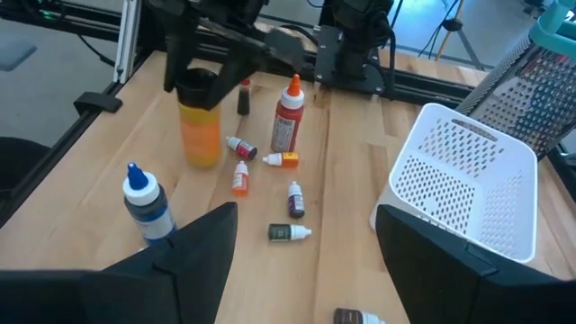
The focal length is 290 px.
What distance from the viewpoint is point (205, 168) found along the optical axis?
1.261 feet

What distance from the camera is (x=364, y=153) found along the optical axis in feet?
1.457

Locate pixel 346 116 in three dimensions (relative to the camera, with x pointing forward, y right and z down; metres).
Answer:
(0.493, 0.101, -0.078)

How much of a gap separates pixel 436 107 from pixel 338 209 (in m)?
0.195

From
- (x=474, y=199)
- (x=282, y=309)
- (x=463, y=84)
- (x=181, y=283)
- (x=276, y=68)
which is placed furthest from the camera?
(x=463, y=84)

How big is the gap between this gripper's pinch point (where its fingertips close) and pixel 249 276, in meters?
0.225

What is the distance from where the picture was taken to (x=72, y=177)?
34.8cm

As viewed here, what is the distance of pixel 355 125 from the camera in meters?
0.481

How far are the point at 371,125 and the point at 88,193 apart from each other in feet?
1.358

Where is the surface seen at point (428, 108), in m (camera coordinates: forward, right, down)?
(0.398, 0.196, -0.075)

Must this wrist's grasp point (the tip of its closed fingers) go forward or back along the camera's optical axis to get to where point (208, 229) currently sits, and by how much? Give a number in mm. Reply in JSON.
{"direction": "back", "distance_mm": 29}

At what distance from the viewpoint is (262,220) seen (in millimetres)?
349

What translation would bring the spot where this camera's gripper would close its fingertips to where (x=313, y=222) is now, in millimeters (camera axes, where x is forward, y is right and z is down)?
(247, 23, 54)

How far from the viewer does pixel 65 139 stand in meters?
0.381

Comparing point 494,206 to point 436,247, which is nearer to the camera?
point 436,247

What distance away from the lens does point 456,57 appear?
2420 mm

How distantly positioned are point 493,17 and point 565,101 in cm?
366.4

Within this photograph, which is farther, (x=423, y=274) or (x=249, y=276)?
(x=249, y=276)

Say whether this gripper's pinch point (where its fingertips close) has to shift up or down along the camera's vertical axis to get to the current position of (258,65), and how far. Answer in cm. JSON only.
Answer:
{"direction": "up", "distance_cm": 11.9}

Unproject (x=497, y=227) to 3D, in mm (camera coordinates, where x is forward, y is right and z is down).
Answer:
(343, 251, 76)

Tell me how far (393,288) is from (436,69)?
515mm

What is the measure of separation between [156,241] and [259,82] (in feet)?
1.076

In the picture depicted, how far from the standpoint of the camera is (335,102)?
1.687ft

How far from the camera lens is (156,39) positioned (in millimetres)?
523

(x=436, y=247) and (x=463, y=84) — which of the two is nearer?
(x=436, y=247)

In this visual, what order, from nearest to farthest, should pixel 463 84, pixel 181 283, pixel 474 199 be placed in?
pixel 181 283
pixel 474 199
pixel 463 84

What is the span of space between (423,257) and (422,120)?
1.211 feet
